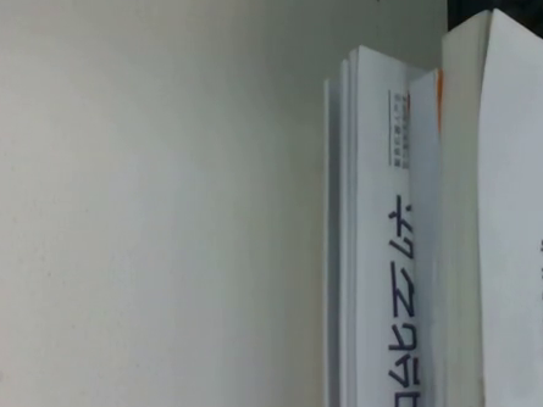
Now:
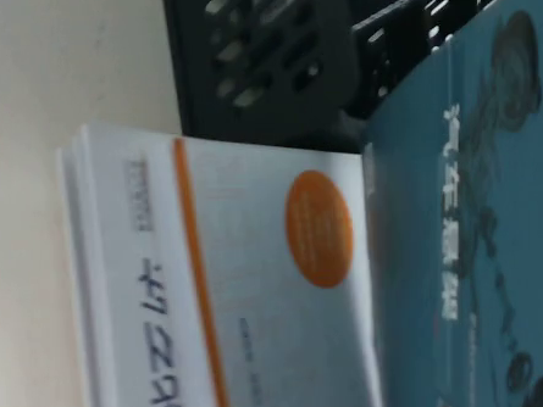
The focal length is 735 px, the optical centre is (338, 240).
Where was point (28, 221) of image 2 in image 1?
[289, 164]
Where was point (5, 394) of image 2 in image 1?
[247, 327]
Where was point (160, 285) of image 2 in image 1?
[409, 227]
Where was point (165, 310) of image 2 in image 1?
[411, 254]
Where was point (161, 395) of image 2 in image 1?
[400, 343]
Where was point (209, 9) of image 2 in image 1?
out of view
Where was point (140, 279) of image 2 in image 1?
[391, 216]
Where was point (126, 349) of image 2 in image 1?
[368, 284]
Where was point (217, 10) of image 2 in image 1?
out of view
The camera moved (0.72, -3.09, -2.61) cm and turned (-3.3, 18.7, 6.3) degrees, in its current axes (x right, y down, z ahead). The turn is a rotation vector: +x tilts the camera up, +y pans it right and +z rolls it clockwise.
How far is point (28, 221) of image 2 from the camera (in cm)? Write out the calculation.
Same point in image 1: (289, 164)
Lens distortion: small
Without the rotation = (289, 164) rotated by (3.3, -18.7, -6.3) degrees = (21, 133)
Shift in y = 133 - 221 = -88 px
Pixels from centre = 133 - 240 = -107 px
Depth = (focal length * move down - pixels from centre * move ahead) / shift = (735 * (-3.09) - (-107) * (-2.61)) / (-88) = (-2271.15 - 279.27) / (-88) = -2550.42 / (-88) = 29.0 cm
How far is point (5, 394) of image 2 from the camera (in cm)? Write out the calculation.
Same point in image 1: (247, 327)
Lens distortion: small
Without the rotation = (247, 327) rotated by (3.3, -18.7, -6.3) degrees = (-6, 315)
Shift in y = 315 - 394 = -79 px
Pixels from centre = 315 - 240 = 75 px
Depth = (focal length * move down - pixels from centre * move ahead) / shift = (735 * (-3.09) - 75 * (-2.61)) / (-79) = (-2271.15 - (-195.75)) / (-79) = -2075.4 / (-79) = 26.3 cm
